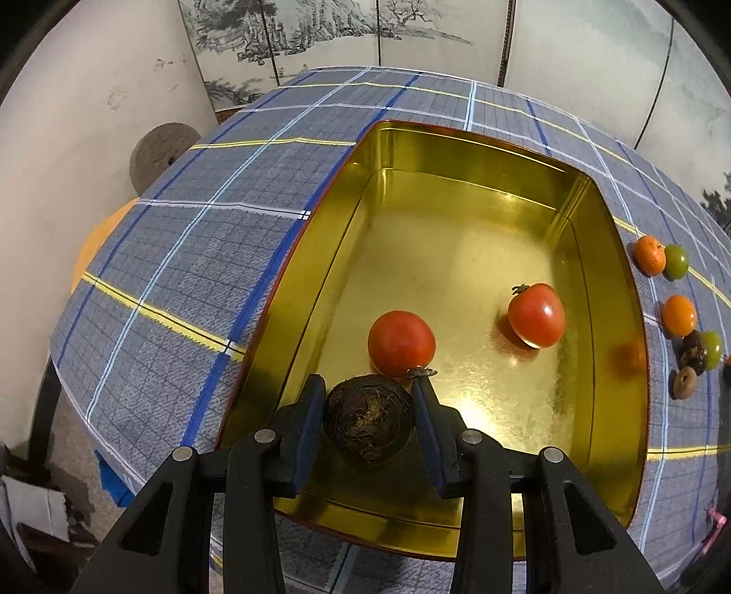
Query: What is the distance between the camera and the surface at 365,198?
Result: Roughly 7.7 in
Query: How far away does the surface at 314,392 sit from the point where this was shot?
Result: Roughly 4.0 in
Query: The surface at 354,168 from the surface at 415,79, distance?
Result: Roughly 15.1 in
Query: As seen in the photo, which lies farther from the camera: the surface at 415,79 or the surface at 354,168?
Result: The surface at 415,79
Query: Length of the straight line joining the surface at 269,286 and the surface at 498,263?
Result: Roughly 5.8 in
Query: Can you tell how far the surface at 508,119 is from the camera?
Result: Roughly 11.2 in
